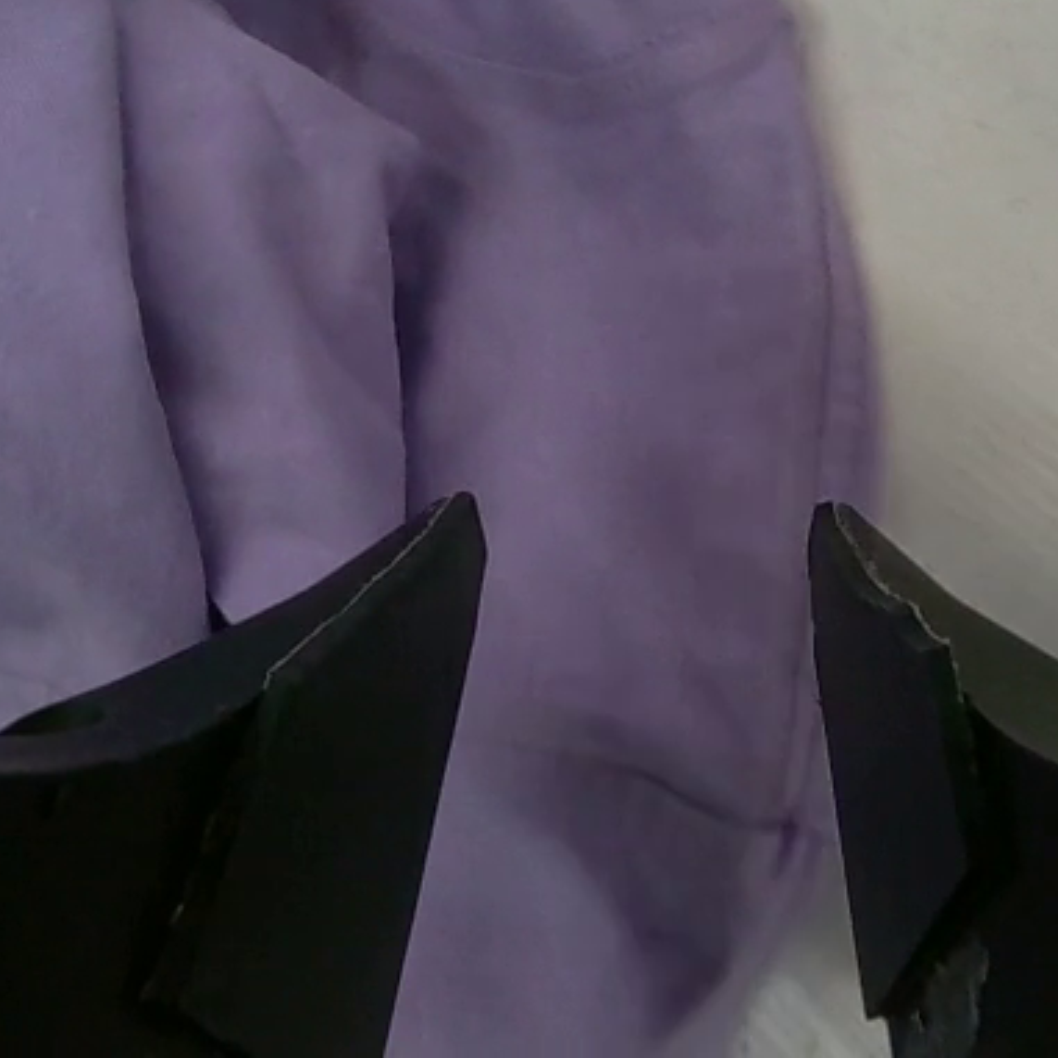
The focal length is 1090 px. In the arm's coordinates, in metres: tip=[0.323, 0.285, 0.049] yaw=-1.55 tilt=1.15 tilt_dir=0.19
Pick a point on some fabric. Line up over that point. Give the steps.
Fabric: pixel (304, 168)
Going straight down, the gripper lands at: (711, 549)
Error right in the image ≈ -0.055 m
Error up in the image ≈ 0.057 m
Image right, in the arm's axes = (cos(yaw), sin(yaw)) = (cos(-1.55), sin(-1.55)) = (0.021, -1.000)
Image up, in the arm's axes = (-sin(yaw), cos(yaw)) = (1.000, 0.021)
Move = error right × image right + error up × image up = -0.055 × (0.021, -1.000) + 0.057 × (1.000, 0.021) = (0.056, 0.056) m
New position = tip + move = (0.323, 0.285) + (0.056, 0.056) = (0.379, 0.341) m
Length of the move = √(0.056² + 0.056²) = 0.079 m
Lined up before moving (within 0.02 m)? 0.079 ≥ 0.02, so no
